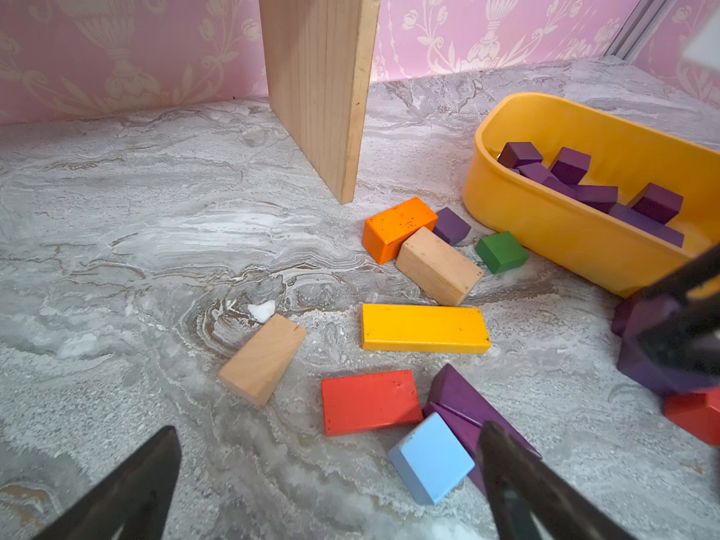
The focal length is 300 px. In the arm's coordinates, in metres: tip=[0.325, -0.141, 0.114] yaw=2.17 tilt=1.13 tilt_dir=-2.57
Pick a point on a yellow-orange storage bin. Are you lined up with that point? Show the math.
Yellow-orange storage bin: pixel (617, 255)
Where the gripper would land, going straight down: (318, 473)
Error right in the image ≈ 0.223 m
Error up in the image ≈ 0.128 m
Image right, in the arm's axes = (cos(yaw), sin(yaw)) = (cos(2.17), sin(2.17)) = (-0.564, 0.826)
Image up, in the arm's axes = (-sin(yaw), cos(yaw)) = (-0.826, -0.564)
Move = error right × image right + error up × image up = 0.223 × (-0.564, 0.826) + 0.128 × (-0.826, -0.564) = (-0.231, 0.112) m
Goal = tip + move = (0.325, -0.141) + (-0.231, 0.112) = (0.094, -0.029) m
Distance to move = √((-0.231)² + 0.112²) = 0.257 m
Lined up (within 0.02 m)? 0.257 ≥ 0.02, so no
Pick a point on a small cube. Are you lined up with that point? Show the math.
Small cube: pixel (500, 250)
Where the gripper would land, going straight down: (318, 473)
Error right in the image ≈ 0.154 m
Error up in the image ≈ 0.153 m
Image right, in the arm's axes = (cos(yaw), sin(yaw)) = (cos(2.17), sin(2.17)) = (-0.564, 0.826)
Image up, in the arm's axes = (-sin(yaw), cos(yaw)) = (-0.826, -0.564)
Move = error right × image right + error up × image up = 0.154 × (-0.564, 0.826) + 0.153 × (-0.826, -0.564) = (-0.213, 0.041) m
Goal = tip + move = (0.325, -0.141) + (-0.213, 0.041) = (0.112, -0.100) m
Distance to move = √((-0.213)² + 0.041²) = 0.217 m
Lined up (within 0.02 m)? 0.217 ≥ 0.02, so no
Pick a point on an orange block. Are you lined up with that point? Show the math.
Orange block: pixel (398, 222)
Where the gripper would land, going straight down: (318, 473)
Error right in the image ≈ 0.063 m
Error up in the image ≈ 0.167 m
Image right, in the arm's axes = (cos(yaw), sin(yaw)) = (cos(2.17), sin(2.17)) = (-0.564, 0.826)
Image up, in the arm's axes = (-sin(yaw), cos(yaw)) = (-0.826, -0.564)
Move = error right × image right + error up × image up = 0.063 × (-0.564, 0.826) + 0.167 × (-0.826, -0.564) = (-0.173, -0.042) m
Goal = tip + move = (0.325, -0.141) + (-0.173, -0.042) = (0.152, -0.183) m
Distance to move = √((-0.173)² + (-0.042)²) = 0.178 m
Lined up (within 0.02 m)? 0.178 ≥ 0.02, so no
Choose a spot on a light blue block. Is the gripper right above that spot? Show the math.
Light blue block: pixel (430, 458)
Where the gripper would land, going straight down: (318, 473)
Error right in the image ≈ 0.058 m
Error up in the image ≈ 0.004 m
Image right, in the arm's axes = (cos(yaw), sin(yaw)) = (cos(2.17), sin(2.17)) = (-0.564, 0.826)
Image up, in the arm's axes = (-sin(yaw), cos(yaw)) = (-0.826, -0.564)
Move = error right × image right + error up × image up = 0.058 × (-0.564, 0.826) + 0.004 × (-0.826, -0.564) = (-0.036, 0.046) m
Goal = tip + move = (0.325, -0.141) + (-0.036, 0.046) = (0.289, -0.095) m
Distance to move = √((-0.036)² + 0.046²) = 0.058 m
Lined up (within 0.02 m)? 0.058 ≥ 0.02, so no
